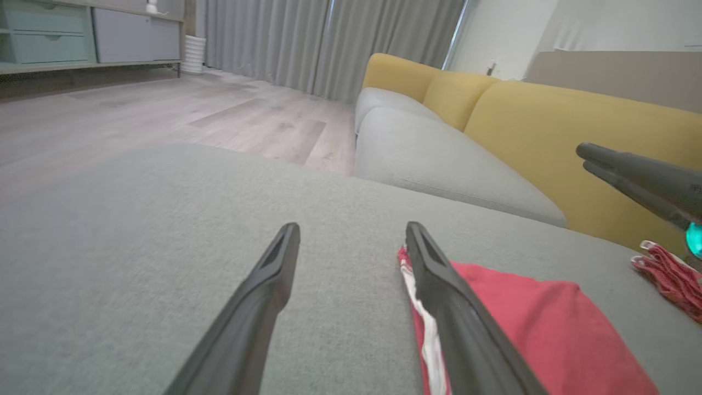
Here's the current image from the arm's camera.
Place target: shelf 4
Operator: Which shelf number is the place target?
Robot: shelf 4
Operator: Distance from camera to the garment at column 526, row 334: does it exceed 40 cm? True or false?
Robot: False.
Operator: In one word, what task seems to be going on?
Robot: Folding
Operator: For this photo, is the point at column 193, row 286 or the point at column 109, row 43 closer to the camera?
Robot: point at column 193, row 286
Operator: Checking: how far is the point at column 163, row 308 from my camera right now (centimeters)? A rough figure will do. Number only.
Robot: 19
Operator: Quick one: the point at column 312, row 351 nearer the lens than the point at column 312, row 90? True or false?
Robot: True.
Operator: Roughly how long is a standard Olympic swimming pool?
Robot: A standard Olympic swimming pool is 50 metres long.
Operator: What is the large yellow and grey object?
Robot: a sofa
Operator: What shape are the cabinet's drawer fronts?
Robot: The drawer fronts are rectangular.
